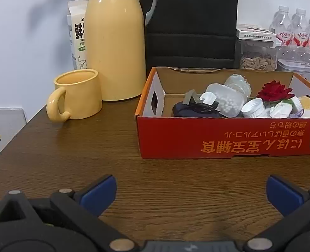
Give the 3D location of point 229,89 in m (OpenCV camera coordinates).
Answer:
(0.125, -0.063, 0.381)

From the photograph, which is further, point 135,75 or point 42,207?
point 135,75

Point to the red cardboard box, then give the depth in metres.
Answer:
(240, 139), 0.310 metres

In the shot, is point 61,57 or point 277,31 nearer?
point 277,31

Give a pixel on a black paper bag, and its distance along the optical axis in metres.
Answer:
(193,11), 0.554 metres

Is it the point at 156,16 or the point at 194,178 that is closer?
the point at 194,178

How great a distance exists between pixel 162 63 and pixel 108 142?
32.5cm

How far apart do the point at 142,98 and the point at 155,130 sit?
67mm

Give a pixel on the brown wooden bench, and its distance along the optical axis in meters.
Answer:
(35, 159), 0.358 meters

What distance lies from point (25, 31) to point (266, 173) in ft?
2.94

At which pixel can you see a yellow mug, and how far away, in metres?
[77, 95], 0.442 metres

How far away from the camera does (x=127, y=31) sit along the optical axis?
470mm

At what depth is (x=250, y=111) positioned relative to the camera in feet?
1.20

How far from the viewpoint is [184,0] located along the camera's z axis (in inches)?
21.47

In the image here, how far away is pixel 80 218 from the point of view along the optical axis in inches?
2.97

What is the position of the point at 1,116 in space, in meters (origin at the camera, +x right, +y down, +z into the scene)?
(-0.737, -0.038, 0.944)

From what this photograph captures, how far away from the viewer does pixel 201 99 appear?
37.8 cm

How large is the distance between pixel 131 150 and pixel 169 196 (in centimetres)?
11.6

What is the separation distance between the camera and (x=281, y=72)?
475mm

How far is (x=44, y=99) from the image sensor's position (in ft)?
2.88

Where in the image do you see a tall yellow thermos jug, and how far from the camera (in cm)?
(116, 33), 46.3 cm

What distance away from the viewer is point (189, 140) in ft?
1.04
